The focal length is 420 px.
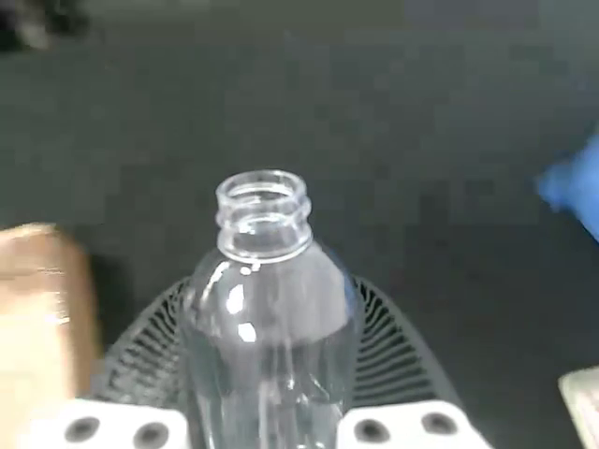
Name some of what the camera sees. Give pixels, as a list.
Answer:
- uncapped clear bottle (267,290)

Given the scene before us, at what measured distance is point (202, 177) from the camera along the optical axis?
0.341m

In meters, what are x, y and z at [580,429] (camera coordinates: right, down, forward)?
(0.171, 0.128, 0.262)

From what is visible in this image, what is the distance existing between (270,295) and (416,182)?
239 millimetres

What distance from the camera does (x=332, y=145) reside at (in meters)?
0.350

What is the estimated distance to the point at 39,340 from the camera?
0.952 feet

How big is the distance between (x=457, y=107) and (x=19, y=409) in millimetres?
395

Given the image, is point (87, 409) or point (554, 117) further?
point (554, 117)

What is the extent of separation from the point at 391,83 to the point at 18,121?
0.328 meters

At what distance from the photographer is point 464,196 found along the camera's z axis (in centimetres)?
32.9

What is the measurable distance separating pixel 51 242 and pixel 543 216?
355 mm

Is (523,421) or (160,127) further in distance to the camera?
(160,127)

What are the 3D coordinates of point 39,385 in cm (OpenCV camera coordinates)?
(-17.5, 10.6, 27.7)

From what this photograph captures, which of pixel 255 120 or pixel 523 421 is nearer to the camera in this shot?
pixel 523 421

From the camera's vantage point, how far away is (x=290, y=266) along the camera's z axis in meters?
0.125

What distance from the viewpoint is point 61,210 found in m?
0.331

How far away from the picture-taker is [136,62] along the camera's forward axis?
0.390m

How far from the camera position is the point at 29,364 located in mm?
283
